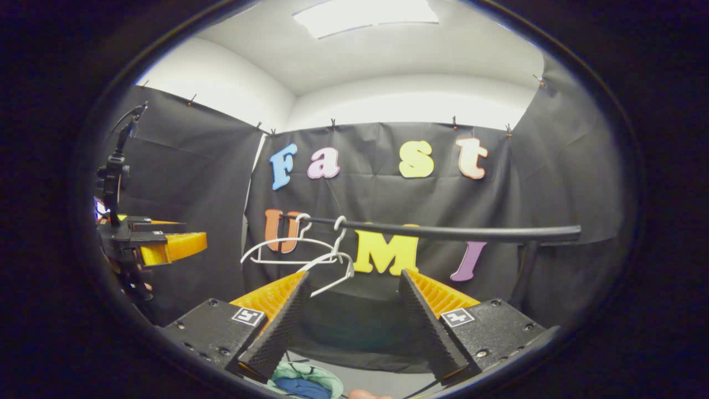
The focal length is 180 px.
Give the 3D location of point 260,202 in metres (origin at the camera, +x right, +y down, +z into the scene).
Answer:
(-0.680, -0.014, 1.125)

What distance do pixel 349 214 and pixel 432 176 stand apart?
51.5cm

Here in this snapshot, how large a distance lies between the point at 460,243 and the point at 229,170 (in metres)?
1.456

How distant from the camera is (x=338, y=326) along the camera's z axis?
2.700 ft

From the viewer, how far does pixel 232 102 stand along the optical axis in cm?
130.6

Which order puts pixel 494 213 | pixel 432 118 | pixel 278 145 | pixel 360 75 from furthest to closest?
pixel 360 75, pixel 278 145, pixel 432 118, pixel 494 213

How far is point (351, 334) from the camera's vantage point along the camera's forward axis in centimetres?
79.2

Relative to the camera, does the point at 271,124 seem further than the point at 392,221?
Yes

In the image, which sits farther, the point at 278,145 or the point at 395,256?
the point at 278,145

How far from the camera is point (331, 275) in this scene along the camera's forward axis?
87.9cm

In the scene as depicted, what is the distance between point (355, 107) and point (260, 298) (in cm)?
243.5

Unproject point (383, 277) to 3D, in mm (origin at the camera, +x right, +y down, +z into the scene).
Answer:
(141, 428, 834)

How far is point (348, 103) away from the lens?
2064 mm

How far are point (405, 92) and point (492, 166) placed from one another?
5.652ft

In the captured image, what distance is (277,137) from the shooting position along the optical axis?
4.193ft

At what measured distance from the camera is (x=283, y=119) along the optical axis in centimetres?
232.2

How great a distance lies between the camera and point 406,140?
0.973 metres

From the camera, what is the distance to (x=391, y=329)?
2.443 ft

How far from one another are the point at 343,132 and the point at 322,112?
1.488m

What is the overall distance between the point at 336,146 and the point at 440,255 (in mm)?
950

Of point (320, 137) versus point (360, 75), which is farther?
point (360, 75)

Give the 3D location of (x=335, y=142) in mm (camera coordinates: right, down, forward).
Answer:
(-134, -465, 1092)

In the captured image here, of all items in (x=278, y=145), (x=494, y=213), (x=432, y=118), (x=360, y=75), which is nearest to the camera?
(x=494, y=213)
